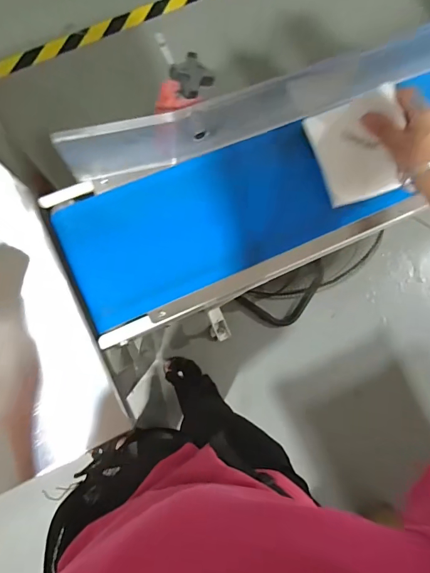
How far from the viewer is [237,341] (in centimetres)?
132.6

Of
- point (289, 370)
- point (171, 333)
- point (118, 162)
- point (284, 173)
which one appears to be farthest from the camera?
point (289, 370)

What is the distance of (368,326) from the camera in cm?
139.8

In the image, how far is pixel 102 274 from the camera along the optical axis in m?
0.497

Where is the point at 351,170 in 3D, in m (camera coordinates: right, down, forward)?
(0.173, -0.147, 0.489)

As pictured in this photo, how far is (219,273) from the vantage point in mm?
511

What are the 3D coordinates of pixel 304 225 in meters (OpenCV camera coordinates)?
(0.116, -0.079, 0.502)

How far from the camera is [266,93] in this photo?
18.98 inches

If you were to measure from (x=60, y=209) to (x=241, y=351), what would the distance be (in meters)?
0.950

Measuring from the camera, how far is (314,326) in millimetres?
1464

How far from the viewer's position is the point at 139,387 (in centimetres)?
131.6

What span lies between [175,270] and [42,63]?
4.261ft

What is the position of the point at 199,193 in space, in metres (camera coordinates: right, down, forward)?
(-0.020, -0.122, 0.507)

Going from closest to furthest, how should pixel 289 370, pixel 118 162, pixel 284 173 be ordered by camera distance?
pixel 118 162 → pixel 284 173 → pixel 289 370

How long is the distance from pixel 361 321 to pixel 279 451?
3.049 ft

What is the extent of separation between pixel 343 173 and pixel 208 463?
388 millimetres

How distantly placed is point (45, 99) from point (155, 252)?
126.4 centimetres

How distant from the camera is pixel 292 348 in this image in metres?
1.480

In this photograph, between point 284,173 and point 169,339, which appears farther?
point 169,339

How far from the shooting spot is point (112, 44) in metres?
1.475

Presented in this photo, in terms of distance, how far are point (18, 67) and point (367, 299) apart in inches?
59.82

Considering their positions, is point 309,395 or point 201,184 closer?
point 201,184

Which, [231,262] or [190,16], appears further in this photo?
[190,16]
